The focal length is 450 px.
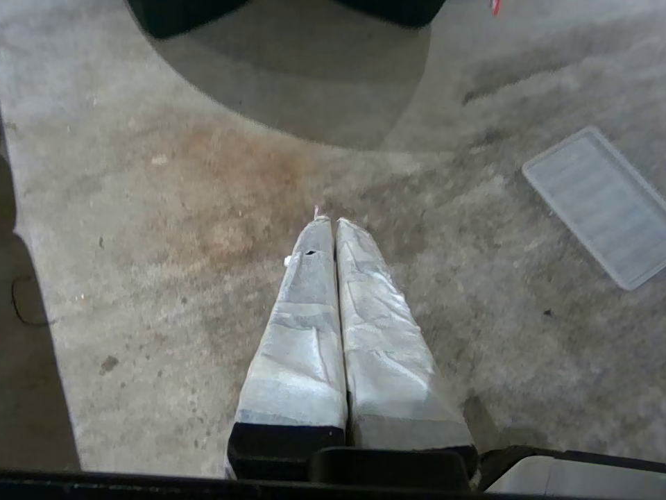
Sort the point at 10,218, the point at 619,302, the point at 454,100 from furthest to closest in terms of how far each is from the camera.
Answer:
the point at 454,100 > the point at 619,302 > the point at 10,218

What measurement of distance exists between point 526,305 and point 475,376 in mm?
147

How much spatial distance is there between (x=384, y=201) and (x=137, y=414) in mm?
511

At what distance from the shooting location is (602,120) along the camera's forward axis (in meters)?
0.912

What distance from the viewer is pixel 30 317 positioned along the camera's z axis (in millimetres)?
631

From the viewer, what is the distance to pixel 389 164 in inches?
31.91

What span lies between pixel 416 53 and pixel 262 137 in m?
0.365

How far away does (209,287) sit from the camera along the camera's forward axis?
68.8cm

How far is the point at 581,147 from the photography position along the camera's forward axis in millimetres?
876

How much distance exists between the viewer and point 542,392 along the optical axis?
70.4 centimetres

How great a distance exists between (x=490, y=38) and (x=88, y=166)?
820 mm

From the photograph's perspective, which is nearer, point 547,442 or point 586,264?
point 547,442

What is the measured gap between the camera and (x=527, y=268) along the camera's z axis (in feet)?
2.538

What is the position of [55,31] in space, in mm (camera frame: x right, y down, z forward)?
(-536, -422, 823)

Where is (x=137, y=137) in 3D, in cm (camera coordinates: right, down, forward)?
(-34.5, -19.7, 76.3)

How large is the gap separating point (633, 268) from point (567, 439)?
31.4 cm

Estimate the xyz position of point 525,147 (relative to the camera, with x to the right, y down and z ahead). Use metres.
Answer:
(0.348, -0.187, 0.863)

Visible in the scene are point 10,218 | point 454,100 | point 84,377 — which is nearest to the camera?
point 84,377

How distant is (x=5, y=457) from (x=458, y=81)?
0.973 m

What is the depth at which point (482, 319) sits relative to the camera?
731mm

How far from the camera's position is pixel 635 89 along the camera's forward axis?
0.955 m

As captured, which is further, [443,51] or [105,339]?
[443,51]

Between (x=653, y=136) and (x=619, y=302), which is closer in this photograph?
(x=619, y=302)
